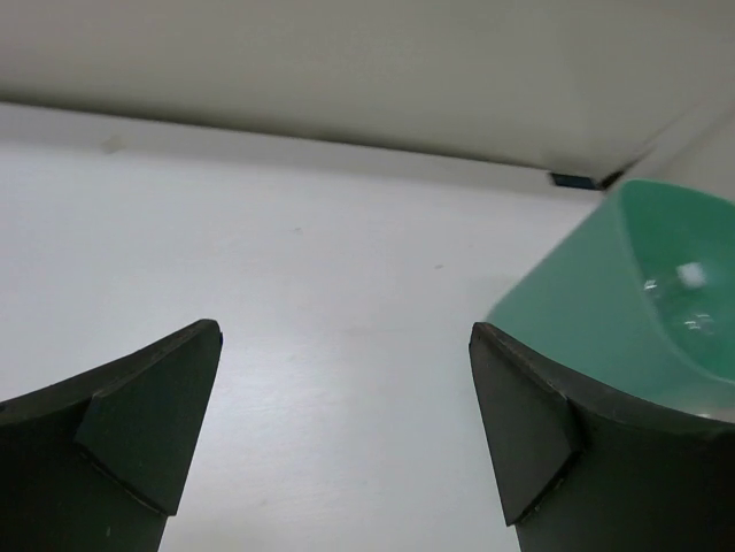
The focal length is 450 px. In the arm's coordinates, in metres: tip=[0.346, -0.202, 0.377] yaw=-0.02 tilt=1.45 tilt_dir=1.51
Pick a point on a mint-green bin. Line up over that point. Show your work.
Mint-green bin: at (628, 304)
Spot straight below the gripper: (234, 482)
Offset right in the picture ≈ 0.270 m
Offset up in the picture ≈ 0.114 m
Picture right, in the arm's axes = (cos(yaw), sin(yaw)) = (cos(-0.02), sin(-0.02)) = (1.000, -0.020)
Picture up, in the arm's axes = (-sin(yaw), cos(yaw)) = (0.020, 1.000)
Move = offset right × picture right + offset up × picture up = 0.270 × (1.000, -0.020) + 0.114 × (0.020, 1.000) = (0.272, 0.109) m
New position = tip + move = (0.346, -0.202) + (0.272, 0.109) = (0.618, -0.093) m
Distance to move = √(0.272² + 0.109²) = 0.293 m
Lined up before the move (within 0.02 m)? 0.293 ≥ 0.02, so no
